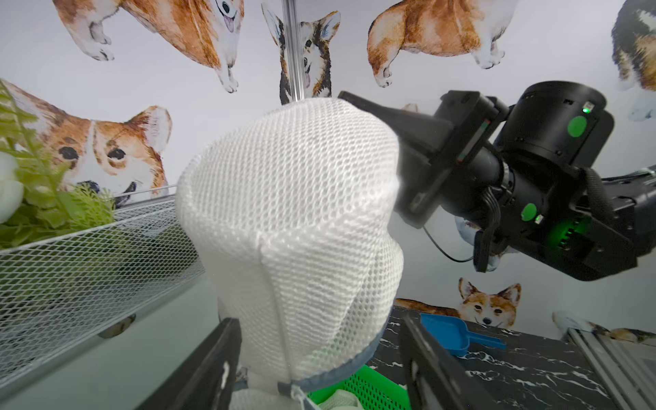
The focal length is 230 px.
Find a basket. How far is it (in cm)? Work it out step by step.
Location: (76, 281)
Opposite edges: (55, 237), (106, 327)
Size in the image = sqrt((106 - 55)^2 + (327 - 237)^2) = 103 px
Real size: about 10.6 cm
Distance from the camera = focal length * real size / size in the image = 230 * 10.6 / 103 = 23.7 cm
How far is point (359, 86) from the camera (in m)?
0.710
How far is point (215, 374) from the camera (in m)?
0.080
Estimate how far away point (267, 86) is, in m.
0.681
